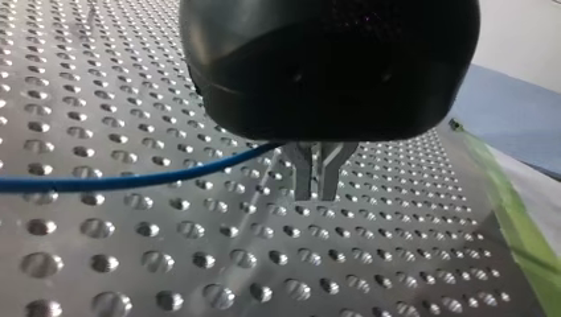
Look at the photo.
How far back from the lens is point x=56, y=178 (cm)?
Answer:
About 12.6 cm
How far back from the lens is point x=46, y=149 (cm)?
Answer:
About 14.0 cm
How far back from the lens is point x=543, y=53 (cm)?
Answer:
About 117.8 cm
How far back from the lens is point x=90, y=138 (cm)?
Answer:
About 15.6 cm
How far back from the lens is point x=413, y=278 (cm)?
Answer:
About 16.7 cm
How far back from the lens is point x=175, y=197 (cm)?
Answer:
About 14.5 cm
